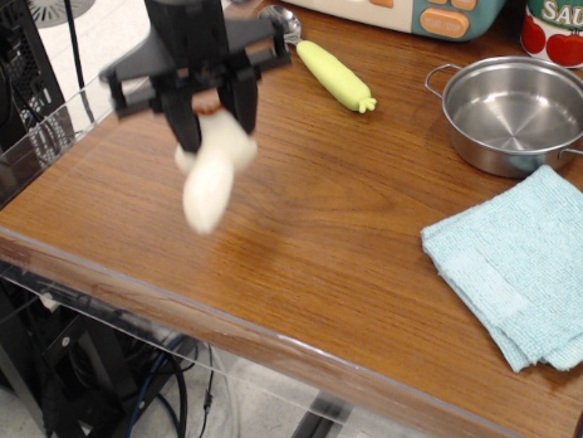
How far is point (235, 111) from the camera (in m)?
0.447
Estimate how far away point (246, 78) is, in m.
0.421
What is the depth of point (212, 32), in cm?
39.1
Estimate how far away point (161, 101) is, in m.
0.407
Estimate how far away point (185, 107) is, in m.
0.412
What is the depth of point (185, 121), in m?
0.418
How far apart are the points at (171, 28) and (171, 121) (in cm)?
5.6
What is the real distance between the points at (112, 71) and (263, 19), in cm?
8.5
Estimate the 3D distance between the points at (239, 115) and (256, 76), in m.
0.030
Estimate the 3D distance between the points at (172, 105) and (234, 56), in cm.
4.3
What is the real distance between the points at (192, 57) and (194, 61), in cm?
0.3
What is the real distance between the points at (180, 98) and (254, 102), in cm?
4.6
